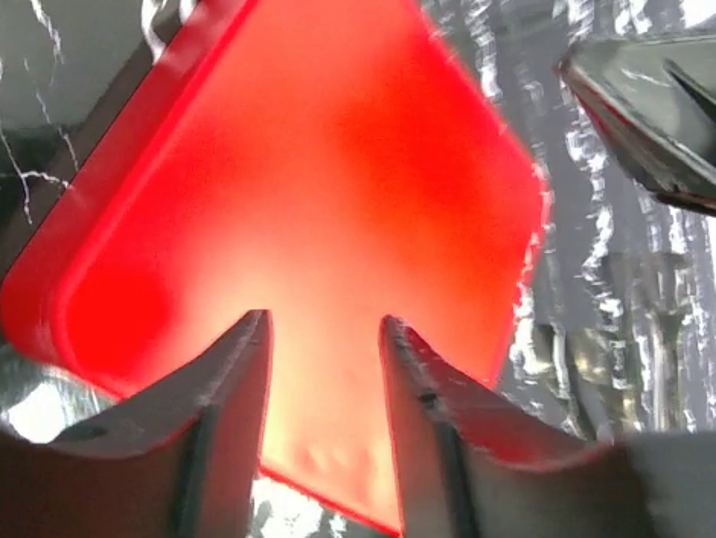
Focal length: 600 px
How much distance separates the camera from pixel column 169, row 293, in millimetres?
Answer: 171 millimetres
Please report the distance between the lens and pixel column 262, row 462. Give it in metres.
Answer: 0.194 metres
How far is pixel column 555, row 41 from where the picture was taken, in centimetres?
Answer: 44.4 centimetres
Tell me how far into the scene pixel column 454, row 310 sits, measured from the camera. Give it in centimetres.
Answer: 25.7 centimetres
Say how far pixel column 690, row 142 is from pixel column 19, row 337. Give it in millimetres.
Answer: 239 millimetres
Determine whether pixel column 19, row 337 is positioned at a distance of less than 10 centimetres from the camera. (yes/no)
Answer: no
